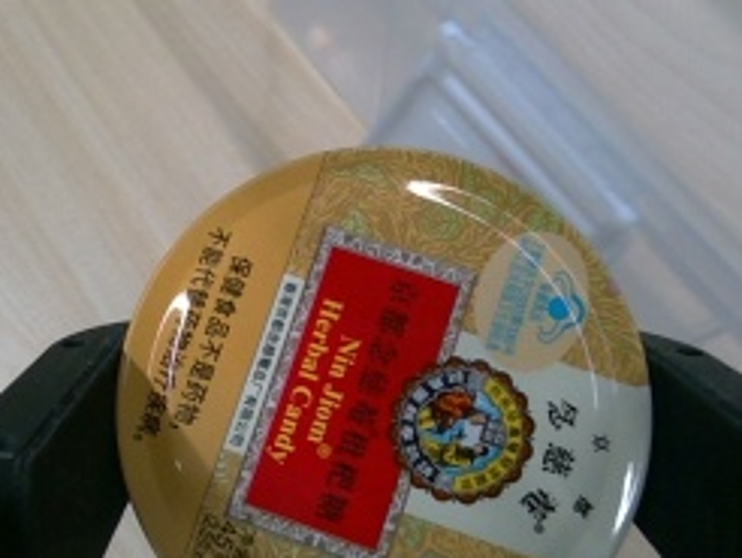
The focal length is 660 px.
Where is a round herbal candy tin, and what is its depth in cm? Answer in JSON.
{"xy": [387, 396], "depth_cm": 7.3}
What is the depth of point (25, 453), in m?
0.062
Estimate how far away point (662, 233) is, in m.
0.240
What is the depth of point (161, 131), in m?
0.255
